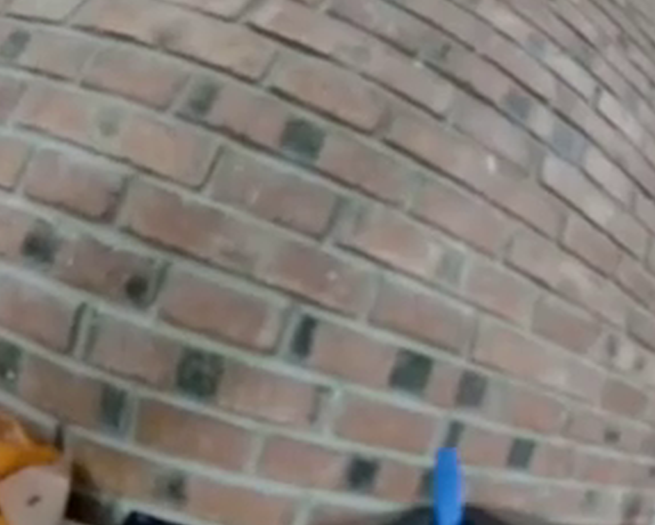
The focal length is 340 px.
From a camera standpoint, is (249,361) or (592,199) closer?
(249,361)

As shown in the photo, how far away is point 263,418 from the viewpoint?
301 millimetres

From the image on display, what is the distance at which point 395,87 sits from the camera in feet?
1.164

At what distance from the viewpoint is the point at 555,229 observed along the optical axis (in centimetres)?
36.0

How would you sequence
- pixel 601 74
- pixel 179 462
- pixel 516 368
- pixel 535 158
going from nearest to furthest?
pixel 179 462, pixel 516 368, pixel 535 158, pixel 601 74

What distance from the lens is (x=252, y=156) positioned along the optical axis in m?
0.330

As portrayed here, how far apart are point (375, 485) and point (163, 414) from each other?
0.214 m

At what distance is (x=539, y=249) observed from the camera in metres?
0.353

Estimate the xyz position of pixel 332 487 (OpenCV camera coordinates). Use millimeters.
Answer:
(-7, 217, 297)

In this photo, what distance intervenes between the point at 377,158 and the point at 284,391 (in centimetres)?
23.8

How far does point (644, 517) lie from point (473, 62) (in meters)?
0.796

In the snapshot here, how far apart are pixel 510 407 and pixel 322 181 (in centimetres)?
31.6

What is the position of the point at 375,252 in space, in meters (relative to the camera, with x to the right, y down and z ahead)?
(0.045, -0.010, 0.331)

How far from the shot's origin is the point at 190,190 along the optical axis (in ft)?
1.053

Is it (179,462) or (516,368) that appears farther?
(516,368)

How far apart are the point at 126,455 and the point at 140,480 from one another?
0.087ft

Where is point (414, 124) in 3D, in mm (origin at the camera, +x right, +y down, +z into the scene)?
(83, -147, 352)

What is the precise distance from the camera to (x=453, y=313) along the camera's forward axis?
33.2cm

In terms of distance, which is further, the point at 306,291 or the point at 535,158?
the point at 535,158

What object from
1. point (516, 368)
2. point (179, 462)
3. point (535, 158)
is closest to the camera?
point (179, 462)

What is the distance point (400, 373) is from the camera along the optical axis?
319 mm

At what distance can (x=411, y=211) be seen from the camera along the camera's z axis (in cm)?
34.0

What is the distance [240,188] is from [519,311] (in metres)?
0.312
